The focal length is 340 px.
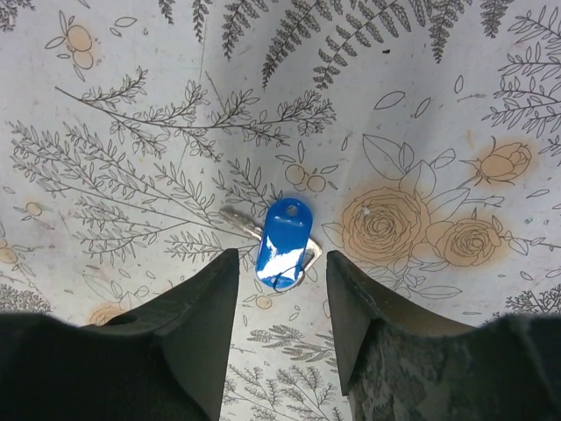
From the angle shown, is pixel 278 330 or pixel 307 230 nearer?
pixel 307 230

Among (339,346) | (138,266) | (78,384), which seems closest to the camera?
(78,384)

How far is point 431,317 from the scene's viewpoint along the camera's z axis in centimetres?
7.7

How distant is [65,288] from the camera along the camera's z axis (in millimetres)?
202

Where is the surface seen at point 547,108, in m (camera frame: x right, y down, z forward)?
(0.102, -0.041, 0.131)

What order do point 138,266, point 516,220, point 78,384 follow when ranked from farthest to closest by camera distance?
point 138,266 > point 516,220 > point 78,384

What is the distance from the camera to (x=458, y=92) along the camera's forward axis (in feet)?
0.433

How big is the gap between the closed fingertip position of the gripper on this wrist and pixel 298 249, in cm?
1.7

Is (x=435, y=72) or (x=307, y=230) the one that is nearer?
(x=435, y=72)

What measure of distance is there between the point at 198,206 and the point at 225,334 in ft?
0.235

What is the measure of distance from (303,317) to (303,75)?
0.412 feet

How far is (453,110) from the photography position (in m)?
0.135

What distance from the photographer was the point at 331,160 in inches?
5.89

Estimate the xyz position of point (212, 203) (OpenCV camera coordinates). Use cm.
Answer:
(-3.4, -0.5, 16.6)

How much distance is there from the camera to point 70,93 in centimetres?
14.9

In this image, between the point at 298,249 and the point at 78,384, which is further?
the point at 298,249

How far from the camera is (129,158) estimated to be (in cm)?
16.0

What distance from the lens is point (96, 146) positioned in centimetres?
15.9

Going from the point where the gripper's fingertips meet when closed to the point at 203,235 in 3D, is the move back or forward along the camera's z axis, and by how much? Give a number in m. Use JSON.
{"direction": "forward", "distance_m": 0.025}

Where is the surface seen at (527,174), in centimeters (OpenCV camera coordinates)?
(10.2, -1.7, 14.3)

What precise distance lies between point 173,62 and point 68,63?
4.6 centimetres

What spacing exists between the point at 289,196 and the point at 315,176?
15 mm

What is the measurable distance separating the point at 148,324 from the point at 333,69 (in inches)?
4.42

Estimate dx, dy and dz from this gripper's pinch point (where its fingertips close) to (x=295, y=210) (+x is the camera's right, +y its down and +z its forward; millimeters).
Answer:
(6, -21, 10)

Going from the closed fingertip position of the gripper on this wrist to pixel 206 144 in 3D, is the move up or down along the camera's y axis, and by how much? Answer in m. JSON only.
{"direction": "up", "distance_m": 0.050}

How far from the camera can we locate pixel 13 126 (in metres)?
0.159
